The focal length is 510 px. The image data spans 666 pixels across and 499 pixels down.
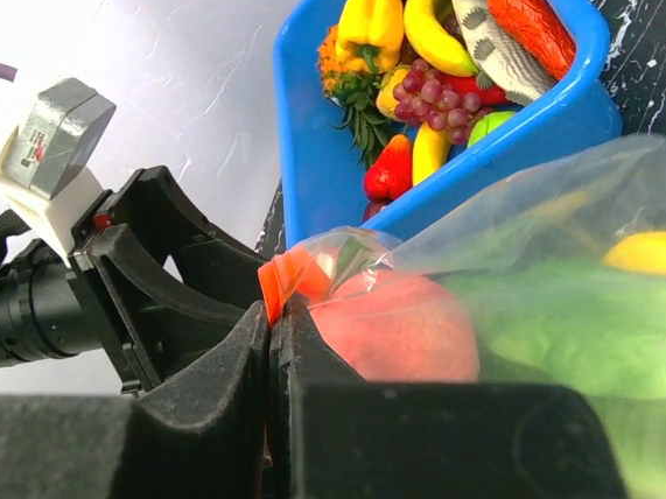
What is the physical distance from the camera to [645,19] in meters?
0.428

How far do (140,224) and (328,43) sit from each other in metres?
0.431

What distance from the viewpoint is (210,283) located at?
0.292 m

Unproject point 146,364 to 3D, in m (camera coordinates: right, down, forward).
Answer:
(-0.088, 0.054, 0.234)

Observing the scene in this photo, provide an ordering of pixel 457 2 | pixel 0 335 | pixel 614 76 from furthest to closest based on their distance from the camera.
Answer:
pixel 457 2
pixel 614 76
pixel 0 335

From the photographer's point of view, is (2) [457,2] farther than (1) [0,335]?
Yes

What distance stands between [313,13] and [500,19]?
11.32 inches

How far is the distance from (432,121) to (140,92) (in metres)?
0.428

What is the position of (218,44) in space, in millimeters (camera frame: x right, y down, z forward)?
(-170, -303, 739)

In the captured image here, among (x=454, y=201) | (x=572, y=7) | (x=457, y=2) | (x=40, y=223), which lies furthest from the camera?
(x=457, y=2)

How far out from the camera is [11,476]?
0.029 meters

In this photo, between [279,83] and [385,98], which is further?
[279,83]

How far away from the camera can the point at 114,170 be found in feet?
2.270

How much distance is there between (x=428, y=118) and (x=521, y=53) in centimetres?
9.7

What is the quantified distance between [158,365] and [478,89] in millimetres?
378

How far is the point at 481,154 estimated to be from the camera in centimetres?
34.9

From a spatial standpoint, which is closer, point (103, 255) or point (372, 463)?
point (372, 463)

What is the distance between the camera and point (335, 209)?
21.44 inches

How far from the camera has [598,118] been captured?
0.373 m

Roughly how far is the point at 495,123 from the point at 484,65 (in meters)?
0.060

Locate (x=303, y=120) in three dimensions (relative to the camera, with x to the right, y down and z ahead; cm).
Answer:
(-3.5, -15.3, 60.1)

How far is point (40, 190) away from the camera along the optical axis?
0.656ft

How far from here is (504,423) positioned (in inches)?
1.32
